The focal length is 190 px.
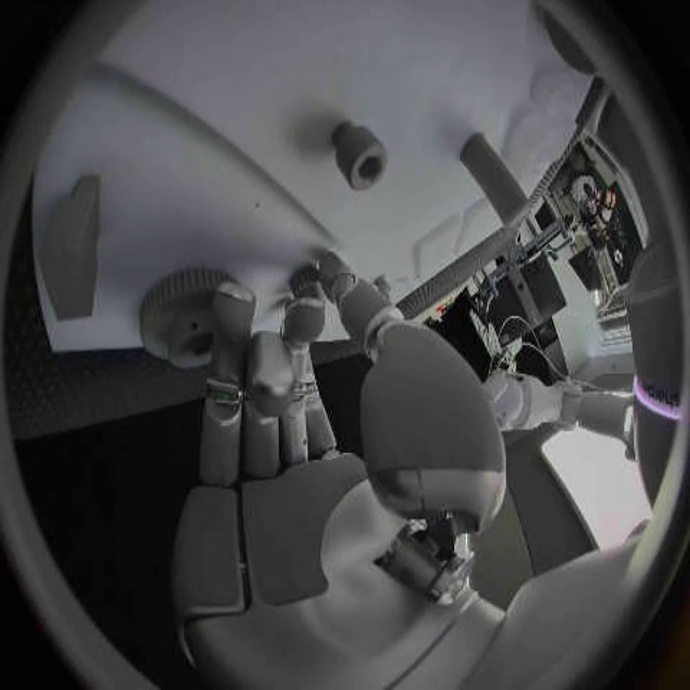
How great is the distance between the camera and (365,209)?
3.27 inches

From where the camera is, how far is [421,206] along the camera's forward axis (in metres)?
0.10

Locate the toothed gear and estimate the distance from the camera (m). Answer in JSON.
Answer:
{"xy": [176, 305], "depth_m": 0.070}

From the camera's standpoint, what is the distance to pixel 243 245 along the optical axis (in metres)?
0.08

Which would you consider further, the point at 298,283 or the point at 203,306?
the point at 298,283

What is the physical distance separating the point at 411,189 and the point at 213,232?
3.74 inches

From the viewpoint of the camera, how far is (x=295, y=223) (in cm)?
8.7

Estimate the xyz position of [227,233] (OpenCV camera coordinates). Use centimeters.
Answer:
(-4.7, -3.8, 7.0)

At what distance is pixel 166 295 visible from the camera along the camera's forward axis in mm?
65

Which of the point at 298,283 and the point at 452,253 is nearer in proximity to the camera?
the point at 298,283

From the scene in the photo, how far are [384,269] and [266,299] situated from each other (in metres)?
0.12

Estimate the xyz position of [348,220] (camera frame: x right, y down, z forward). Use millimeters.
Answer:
(5, -46, 84)

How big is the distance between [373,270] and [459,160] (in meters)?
0.11

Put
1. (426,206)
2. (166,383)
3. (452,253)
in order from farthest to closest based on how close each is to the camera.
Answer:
(452,253) → (166,383) → (426,206)

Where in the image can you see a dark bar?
(493, 176)

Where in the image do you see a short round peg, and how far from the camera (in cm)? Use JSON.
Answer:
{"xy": [360, 153], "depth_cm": 4.0}

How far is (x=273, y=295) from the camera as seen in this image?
130 mm

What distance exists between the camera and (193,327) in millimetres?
83

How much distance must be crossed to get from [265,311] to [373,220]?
0.09 meters

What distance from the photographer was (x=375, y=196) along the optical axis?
78mm
